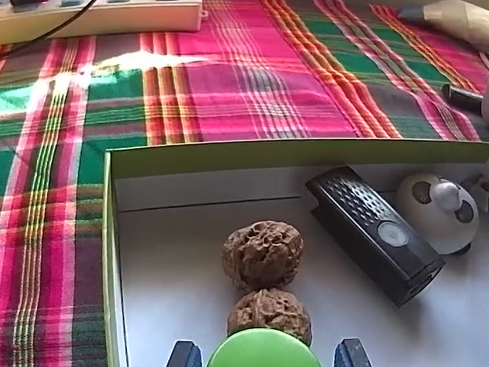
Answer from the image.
A grasp on the black remote @ (392, 254) requires a jaw opening of about 28 millimeters.
The direct distance between the black remote @ (392, 254) and the power strip @ (162, 3) works out to 279 millimeters.
Along the camera's viewing axis, the black remote @ (392, 254) is 165 millimeters out.
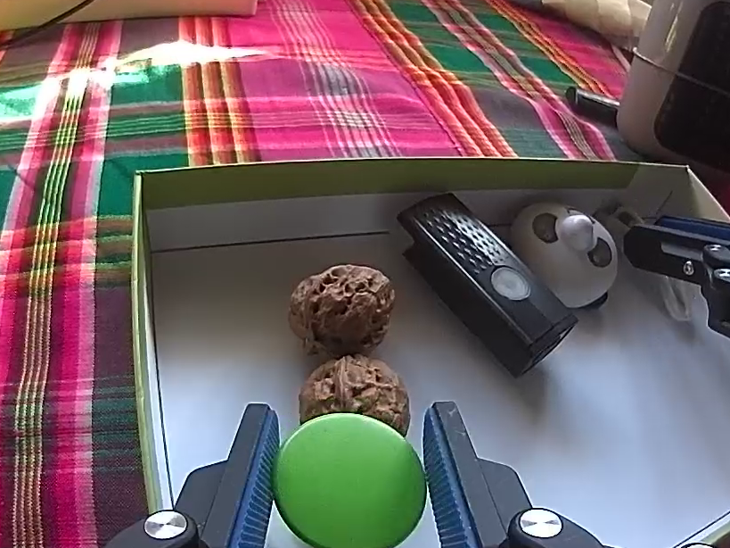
The direct distance between the black remote @ (484, 282) and the shallow white box @ (652, 431) works out to 84 millimeters.
Along the camera's viewing axis, the black remote @ (484, 282) is 167 millimeters out.
